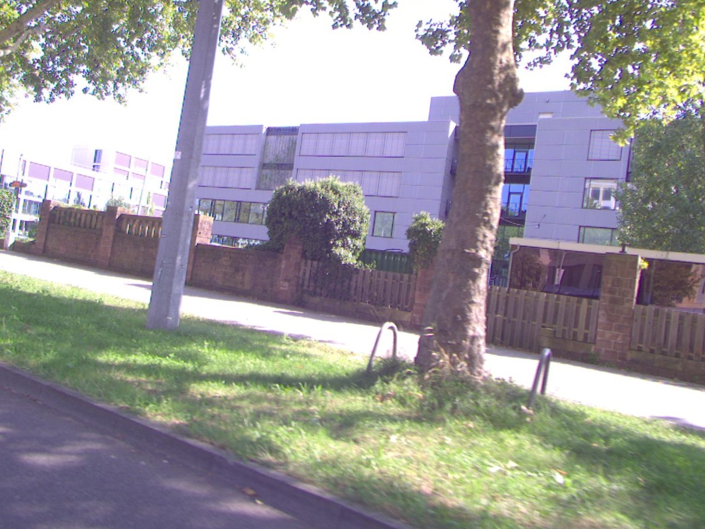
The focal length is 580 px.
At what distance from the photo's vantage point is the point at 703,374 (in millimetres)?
12665

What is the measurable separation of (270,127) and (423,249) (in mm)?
51885

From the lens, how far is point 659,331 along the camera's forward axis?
518 inches

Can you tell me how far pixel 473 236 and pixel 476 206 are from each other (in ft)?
1.10

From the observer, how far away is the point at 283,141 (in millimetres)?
63153

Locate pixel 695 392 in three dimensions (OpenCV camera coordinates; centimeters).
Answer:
(649, 233, 1128)

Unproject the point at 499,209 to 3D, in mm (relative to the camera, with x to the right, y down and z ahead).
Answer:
(1707, -619, 6782)

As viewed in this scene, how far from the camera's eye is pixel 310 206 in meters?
17.7

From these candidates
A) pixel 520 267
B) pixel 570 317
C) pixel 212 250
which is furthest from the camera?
pixel 212 250

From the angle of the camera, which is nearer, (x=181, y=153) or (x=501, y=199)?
(x=501, y=199)

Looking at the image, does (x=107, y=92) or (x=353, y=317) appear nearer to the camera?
(x=353, y=317)

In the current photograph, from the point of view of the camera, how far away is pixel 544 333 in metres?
14.3

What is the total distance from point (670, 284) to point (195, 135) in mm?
11643

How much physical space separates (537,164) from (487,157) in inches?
1770

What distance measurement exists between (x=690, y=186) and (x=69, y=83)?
24.5 m

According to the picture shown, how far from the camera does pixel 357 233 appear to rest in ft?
60.1

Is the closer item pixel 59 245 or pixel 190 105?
pixel 190 105

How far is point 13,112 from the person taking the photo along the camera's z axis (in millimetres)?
27896

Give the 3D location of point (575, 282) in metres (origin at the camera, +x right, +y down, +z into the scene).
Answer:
(5.80, 0.45, 15.31)

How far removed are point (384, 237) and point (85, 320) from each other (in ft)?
155

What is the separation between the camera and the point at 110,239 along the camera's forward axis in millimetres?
22963

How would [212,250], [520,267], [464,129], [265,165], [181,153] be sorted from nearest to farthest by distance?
1. [464,129]
2. [181,153]
3. [520,267]
4. [212,250]
5. [265,165]

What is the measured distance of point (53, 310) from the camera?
920cm
